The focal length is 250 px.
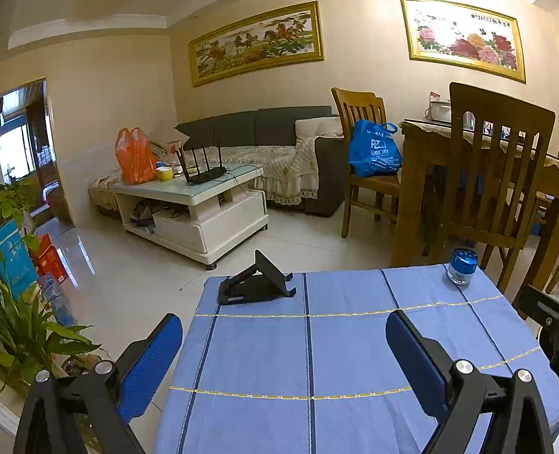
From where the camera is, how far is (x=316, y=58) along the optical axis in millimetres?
2110

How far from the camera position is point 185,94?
3124 mm

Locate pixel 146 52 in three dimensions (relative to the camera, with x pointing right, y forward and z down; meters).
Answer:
(-1.907, 2.588, -2.566)

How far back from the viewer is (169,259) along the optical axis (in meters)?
1.50

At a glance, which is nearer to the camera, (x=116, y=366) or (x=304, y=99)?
(x=116, y=366)

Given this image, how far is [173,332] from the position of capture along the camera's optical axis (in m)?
0.10

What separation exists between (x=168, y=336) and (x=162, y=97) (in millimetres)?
3951

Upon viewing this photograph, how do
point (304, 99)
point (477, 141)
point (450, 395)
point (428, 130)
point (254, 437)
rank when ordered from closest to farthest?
1. point (450, 395)
2. point (254, 437)
3. point (477, 141)
4. point (428, 130)
5. point (304, 99)

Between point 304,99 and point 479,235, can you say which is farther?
point 304,99

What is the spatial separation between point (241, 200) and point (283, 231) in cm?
36.2

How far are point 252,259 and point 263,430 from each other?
3.950ft

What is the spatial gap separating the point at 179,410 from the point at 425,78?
2.58 metres

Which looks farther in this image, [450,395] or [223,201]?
[223,201]

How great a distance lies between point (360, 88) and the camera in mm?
2042

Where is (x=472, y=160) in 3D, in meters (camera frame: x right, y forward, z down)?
(0.652, 0.650, -0.242)

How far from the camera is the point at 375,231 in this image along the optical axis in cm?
159.2

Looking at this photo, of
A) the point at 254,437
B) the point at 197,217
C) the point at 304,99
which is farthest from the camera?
the point at 304,99

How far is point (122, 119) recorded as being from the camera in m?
2.63

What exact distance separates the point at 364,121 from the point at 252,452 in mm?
1419

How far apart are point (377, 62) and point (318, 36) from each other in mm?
657

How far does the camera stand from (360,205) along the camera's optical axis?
142.0cm

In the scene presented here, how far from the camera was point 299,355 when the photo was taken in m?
0.34

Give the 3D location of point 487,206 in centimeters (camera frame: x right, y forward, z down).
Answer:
(74.6, 67.3, -9.2)
